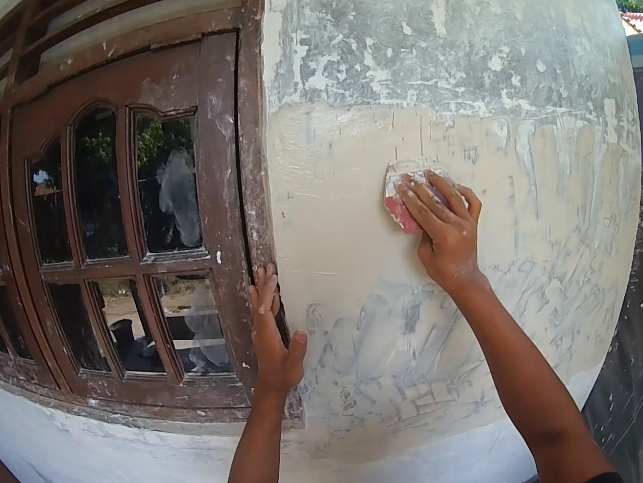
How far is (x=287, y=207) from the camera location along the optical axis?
0.375 meters

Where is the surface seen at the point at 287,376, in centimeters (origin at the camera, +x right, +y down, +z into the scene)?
(-4.9, 17.9, 37.1)

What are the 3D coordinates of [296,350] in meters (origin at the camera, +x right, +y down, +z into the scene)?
(-0.033, 0.136, 0.360)

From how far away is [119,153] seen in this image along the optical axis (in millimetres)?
369

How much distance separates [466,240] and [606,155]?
0.484 meters

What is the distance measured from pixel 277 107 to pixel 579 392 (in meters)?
1.091

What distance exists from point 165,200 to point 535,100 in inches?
24.22

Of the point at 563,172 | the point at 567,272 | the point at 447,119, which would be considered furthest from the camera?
the point at 567,272

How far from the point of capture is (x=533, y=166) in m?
0.397

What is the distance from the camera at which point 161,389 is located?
0.459 meters

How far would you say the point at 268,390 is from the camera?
37.7cm

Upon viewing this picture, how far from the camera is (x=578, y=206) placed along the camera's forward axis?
16.74 inches

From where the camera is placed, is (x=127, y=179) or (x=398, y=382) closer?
(x=127, y=179)

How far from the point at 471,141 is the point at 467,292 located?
8.55 inches

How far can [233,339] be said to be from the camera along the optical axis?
44.7 centimetres

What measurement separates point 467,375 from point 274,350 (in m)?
0.367

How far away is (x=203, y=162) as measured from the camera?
0.382 meters

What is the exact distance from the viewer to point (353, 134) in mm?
360

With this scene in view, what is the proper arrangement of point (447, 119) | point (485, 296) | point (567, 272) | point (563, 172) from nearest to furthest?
point (485, 296)
point (447, 119)
point (563, 172)
point (567, 272)

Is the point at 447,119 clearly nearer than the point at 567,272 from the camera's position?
Yes

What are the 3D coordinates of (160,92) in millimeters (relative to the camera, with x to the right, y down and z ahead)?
(-238, -207, 349)

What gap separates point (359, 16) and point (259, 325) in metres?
0.433
